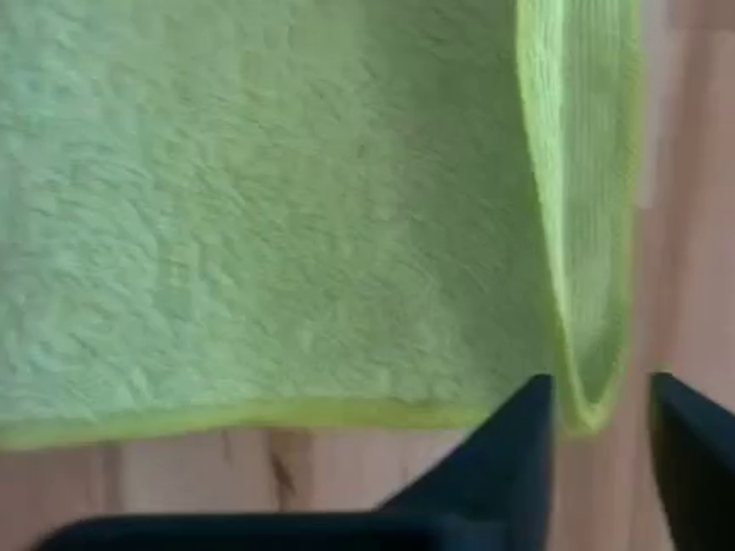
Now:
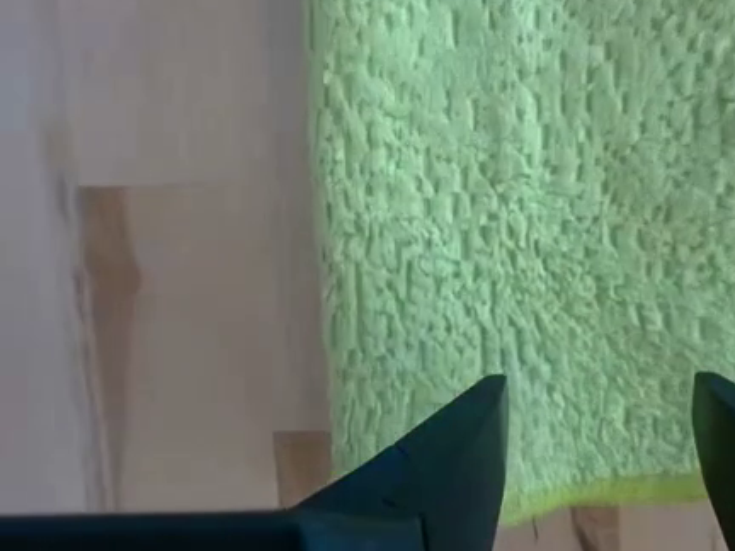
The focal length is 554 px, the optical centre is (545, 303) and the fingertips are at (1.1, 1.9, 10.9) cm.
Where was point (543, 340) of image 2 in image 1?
[229, 258]
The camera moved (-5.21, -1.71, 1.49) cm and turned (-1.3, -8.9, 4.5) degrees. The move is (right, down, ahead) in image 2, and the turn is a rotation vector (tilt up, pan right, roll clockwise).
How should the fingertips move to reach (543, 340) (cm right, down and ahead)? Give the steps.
Same point in image 1: (229, 258)
Lens distortion: small
Without the rotation = (229, 258) rotated by (1.3, 8.9, -4.5) degrees = (331, 269)
Shift in x = 331 - 543 = -212 px
Pixels from centre = 331 - 545 = -214 px
Depth = (focal length * move right - pixels from centre * move ahead) / shift = (554 * (-5.21) - (-214) * 1.49) / (-212) = (-2886.34 - (-318.86)) / (-212) = -2567.48 / (-212) = 12.1 cm
Right of the camera = (x - centre x) * depth / focal length = (543 - 545) * 12.1 / 554 = 0.0 cm
Down from the camera = (y - centre y) * depth / focal length = (340 - 303) * 12.1 / 554 = 0.8 cm
From the fingertips = (right, down, depth) - fingertips = (0.0, 0.8, 12.1) - (1.1, 1.9, 10.9) = (-1.1, -1.1, 1.2) cm
Between the fingers? maybe
